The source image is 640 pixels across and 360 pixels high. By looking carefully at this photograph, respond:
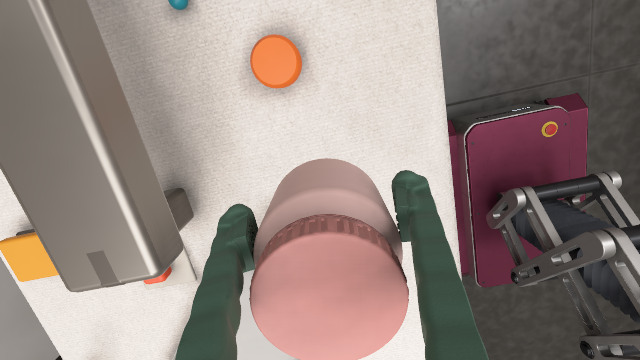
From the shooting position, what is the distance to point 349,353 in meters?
0.119

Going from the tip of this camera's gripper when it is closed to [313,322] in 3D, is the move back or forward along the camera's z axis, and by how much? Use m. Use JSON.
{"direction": "back", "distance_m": 0.058}

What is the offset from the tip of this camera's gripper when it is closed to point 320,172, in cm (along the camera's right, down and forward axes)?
(-0.2, -2.0, -1.9)

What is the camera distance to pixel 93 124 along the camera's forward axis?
0.290m

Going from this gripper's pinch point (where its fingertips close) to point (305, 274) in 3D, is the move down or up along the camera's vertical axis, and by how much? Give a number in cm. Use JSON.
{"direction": "down", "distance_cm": 1.8}

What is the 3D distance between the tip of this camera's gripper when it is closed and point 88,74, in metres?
0.280

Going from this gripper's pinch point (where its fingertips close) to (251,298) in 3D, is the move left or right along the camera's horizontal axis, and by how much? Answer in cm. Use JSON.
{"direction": "left", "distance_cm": 2.7}

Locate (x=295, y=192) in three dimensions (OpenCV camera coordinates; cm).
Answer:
(-1.1, 0.6, 13.4)

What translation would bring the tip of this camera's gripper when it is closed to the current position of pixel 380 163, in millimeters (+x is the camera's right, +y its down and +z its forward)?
(96, -43, 316)

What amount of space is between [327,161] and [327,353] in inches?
3.81

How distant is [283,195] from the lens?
14.1 cm

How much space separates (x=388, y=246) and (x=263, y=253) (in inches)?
1.89

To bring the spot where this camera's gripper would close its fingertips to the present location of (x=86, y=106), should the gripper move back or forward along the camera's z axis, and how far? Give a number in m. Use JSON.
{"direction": "forward", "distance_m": 0.113}

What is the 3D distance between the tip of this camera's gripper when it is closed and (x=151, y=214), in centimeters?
25.7

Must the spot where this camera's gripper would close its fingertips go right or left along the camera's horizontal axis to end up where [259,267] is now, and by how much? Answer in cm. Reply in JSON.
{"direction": "left", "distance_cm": 2.4}

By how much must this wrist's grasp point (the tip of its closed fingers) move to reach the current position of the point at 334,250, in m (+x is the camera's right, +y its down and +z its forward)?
(0.003, 0.009, -0.068)

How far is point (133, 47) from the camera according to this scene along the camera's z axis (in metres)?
0.442

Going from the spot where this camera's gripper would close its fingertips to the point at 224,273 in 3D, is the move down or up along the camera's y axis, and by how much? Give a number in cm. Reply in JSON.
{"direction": "down", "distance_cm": 1.9}

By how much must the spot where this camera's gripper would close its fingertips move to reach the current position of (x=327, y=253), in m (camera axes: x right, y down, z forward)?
(0.001, 0.010, -0.067)

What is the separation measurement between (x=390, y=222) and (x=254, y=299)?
0.064 m
